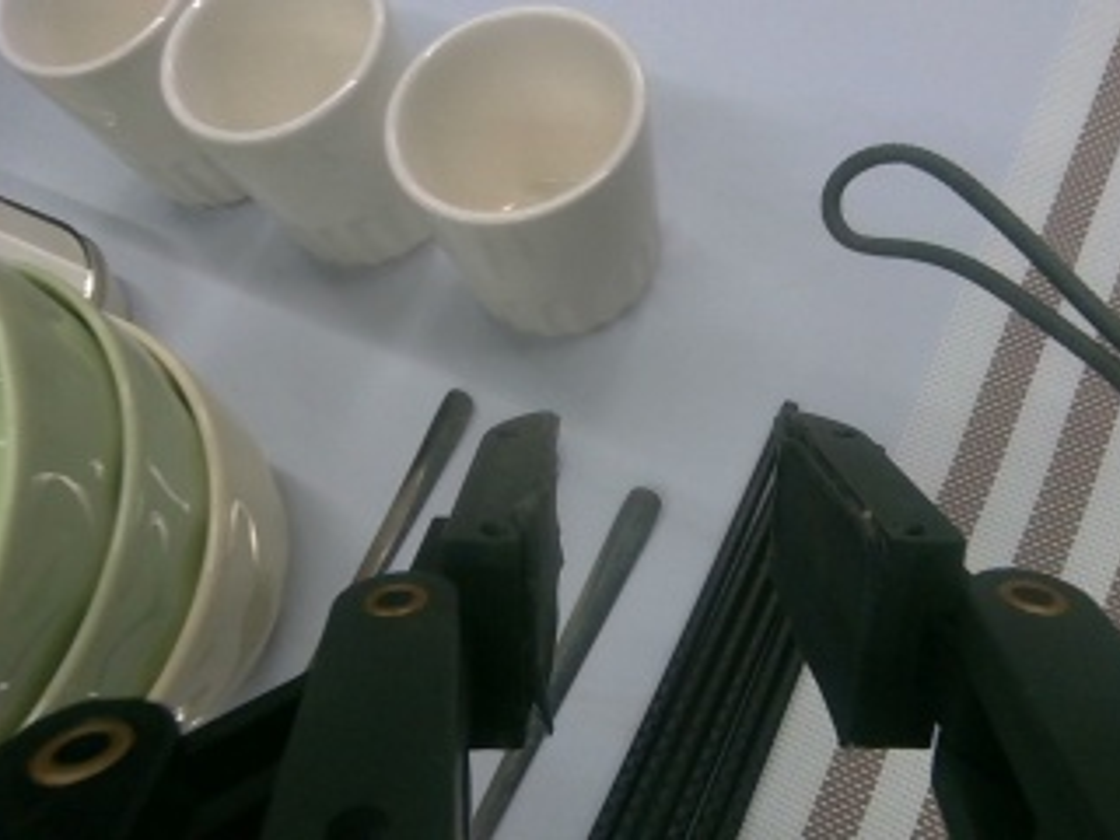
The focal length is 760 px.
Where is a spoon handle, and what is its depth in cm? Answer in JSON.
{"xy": [600, 579], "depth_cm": 20.6}
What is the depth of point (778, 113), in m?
0.245
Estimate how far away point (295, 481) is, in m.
0.232
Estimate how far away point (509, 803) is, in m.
0.194
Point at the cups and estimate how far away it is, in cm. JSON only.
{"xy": [516, 166], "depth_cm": 22.7}
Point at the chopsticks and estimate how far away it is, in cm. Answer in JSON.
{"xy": [712, 698], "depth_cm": 19.1}
